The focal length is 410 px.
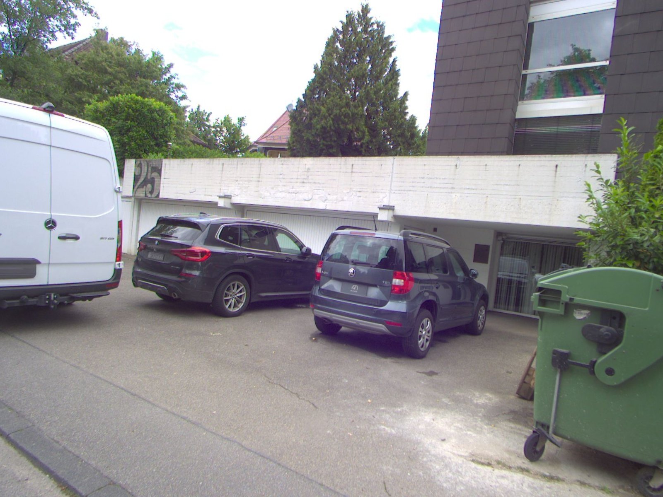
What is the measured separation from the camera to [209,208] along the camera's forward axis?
13.9 metres

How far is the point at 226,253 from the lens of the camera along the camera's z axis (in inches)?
264

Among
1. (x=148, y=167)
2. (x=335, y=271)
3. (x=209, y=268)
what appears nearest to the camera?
(x=335, y=271)

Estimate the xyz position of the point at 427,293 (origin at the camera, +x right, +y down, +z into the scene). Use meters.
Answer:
(1.24, 0.56, 5.24)

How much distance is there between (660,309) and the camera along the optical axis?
96.1 inches

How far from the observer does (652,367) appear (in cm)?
245

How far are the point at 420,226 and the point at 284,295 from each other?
474 centimetres

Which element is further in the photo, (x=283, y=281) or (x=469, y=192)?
(x=469, y=192)

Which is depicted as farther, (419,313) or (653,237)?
(419,313)

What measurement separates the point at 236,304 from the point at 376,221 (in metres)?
4.64

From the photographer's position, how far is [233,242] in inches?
272

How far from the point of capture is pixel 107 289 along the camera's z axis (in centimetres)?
564

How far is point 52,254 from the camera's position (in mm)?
5084

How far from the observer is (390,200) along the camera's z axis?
31.4ft

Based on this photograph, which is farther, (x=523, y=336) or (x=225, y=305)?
(x=523, y=336)

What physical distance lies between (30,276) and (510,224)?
26.0 ft

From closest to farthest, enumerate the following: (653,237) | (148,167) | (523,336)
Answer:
(653,237) → (523,336) → (148,167)

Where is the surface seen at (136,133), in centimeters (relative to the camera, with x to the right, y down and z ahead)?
(-717, -405, 1544)

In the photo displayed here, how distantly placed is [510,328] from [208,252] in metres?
6.34

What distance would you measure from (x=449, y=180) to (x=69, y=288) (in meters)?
7.09

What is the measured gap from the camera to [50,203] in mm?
5059

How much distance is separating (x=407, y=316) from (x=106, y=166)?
4.46m

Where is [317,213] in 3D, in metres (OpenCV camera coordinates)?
(-0.38, -0.94, 11.44)
